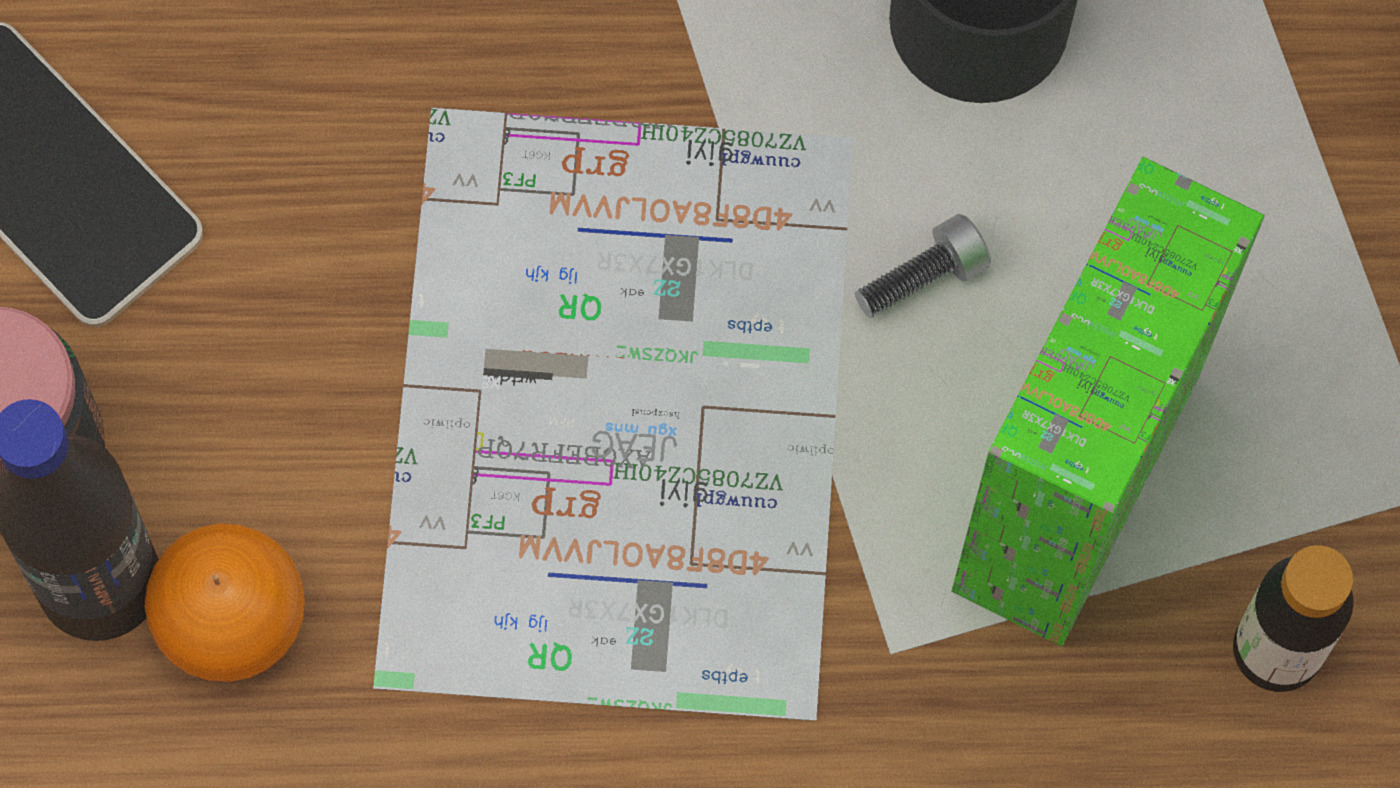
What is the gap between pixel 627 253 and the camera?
6.461 ft

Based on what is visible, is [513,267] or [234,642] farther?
[513,267]

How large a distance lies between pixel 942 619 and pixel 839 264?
0.19m

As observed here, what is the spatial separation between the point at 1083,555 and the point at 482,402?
1.092ft

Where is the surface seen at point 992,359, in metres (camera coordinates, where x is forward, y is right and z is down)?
(1.954, 0.142, -0.017)

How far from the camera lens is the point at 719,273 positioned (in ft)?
6.45

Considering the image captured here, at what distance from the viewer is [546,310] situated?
1959mm

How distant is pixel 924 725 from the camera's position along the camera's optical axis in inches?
74.73

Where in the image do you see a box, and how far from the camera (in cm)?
(1102, 399), 171.2 cm

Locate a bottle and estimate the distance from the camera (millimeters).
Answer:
(72, 525), 1758 millimeters

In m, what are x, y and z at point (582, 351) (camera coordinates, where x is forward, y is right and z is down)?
(1.953, -0.057, -0.021)

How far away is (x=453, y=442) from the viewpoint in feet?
6.36

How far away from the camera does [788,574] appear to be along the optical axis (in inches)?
75.55

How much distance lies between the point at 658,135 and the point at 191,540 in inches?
12.51

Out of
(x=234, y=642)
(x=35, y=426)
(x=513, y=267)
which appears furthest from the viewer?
(x=513, y=267)

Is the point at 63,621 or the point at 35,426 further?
the point at 63,621

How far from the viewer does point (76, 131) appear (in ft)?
6.49

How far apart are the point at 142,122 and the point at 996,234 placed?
1.398ft

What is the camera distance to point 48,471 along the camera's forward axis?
170.5cm
